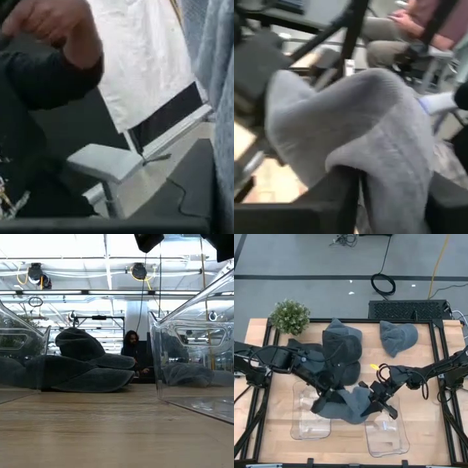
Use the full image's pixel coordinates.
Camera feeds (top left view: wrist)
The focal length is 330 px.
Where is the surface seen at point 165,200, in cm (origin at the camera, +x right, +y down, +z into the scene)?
(1.0, 1.6, 6.5)

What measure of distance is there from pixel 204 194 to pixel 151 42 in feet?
8.086

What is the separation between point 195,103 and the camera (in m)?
2.757

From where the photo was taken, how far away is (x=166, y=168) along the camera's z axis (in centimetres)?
222.2

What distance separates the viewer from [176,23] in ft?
8.484

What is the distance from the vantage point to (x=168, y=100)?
2585mm

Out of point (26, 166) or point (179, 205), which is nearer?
point (179, 205)

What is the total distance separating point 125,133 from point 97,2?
905 mm

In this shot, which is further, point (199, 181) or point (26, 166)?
point (26, 166)

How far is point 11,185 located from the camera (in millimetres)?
740

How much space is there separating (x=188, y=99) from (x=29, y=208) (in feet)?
6.982

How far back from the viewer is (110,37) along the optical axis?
2247mm

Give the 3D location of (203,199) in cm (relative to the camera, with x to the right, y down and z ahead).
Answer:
(1.7, 1.6, 6.4)

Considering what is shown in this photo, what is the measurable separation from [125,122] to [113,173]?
157.0 centimetres

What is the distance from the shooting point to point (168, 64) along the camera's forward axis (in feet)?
8.417

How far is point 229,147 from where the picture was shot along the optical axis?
75 mm
